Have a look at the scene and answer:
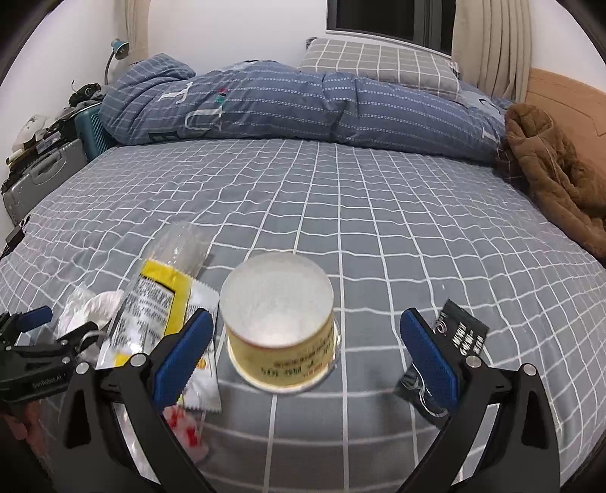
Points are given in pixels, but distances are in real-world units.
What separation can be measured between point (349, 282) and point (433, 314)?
0.09 m

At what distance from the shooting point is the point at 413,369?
0.15 metres

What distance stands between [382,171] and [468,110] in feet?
1.57

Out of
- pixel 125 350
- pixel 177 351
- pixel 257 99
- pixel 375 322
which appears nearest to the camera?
pixel 177 351

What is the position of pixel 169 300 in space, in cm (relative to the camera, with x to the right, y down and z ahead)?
(-10.5, 4.0, 15.0)

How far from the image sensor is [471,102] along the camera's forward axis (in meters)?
0.58

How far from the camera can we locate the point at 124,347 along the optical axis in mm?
100

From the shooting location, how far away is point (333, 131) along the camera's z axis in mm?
612

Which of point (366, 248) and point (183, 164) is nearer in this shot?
point (366, 248)

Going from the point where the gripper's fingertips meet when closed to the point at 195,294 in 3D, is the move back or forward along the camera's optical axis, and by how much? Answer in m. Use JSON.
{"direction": "forward", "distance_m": 0.049}

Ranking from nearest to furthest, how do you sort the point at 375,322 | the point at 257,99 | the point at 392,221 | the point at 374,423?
the point at 374,423, the point at 375,322, the point at 392,221, the point at 257,99

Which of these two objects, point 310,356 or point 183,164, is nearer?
point 310,356

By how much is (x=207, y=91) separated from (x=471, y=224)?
2.573 ft

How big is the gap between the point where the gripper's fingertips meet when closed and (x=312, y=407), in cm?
7.4

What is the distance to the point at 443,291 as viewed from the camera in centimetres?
21.6

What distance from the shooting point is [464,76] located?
0.71 metres

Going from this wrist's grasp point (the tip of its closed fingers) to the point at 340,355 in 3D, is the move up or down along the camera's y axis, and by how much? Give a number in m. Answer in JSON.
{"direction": "down", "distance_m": 0.047}

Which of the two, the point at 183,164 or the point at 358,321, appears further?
the point at 183,164

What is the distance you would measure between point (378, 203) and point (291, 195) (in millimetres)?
140

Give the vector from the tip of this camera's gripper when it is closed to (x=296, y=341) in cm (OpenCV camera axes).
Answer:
(-0.7, 0.9, -2.1)

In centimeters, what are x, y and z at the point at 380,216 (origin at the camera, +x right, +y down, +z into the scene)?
(10.4, -4.5, 32.6)

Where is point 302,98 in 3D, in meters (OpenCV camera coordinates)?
(-0.018, -0.406, 0.546)

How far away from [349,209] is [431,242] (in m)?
0.13

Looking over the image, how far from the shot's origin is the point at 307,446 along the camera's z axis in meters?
0.11

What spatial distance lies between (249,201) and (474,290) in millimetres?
330

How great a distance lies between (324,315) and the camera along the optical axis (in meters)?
0.12

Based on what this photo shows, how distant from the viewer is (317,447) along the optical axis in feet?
0.36
